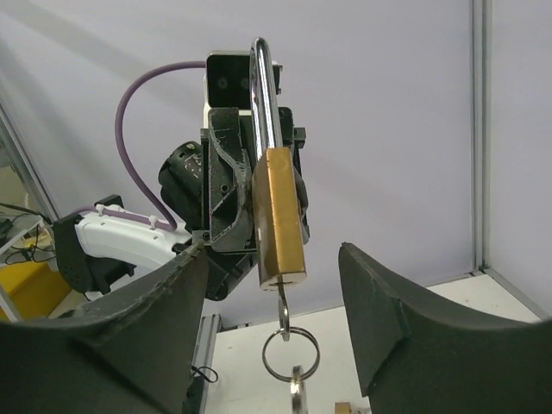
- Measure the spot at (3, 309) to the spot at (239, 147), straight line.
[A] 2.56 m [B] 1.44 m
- [A] 2.56 m
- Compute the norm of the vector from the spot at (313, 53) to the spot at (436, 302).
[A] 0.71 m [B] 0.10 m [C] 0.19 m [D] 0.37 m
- [A] 0.71 m
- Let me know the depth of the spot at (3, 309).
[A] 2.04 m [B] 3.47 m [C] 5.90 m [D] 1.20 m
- [A] 2.04 m
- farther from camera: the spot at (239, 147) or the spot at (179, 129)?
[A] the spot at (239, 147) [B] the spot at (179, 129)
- [B] the spot at (179, 129)
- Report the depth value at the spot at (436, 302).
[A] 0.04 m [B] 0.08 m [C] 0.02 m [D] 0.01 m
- [B] 0.08 m
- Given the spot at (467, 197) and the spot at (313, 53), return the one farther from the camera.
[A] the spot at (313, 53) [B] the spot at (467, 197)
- [B] the spot at (467, 197)
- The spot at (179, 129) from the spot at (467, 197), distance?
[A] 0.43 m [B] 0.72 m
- [B] 0.72 m
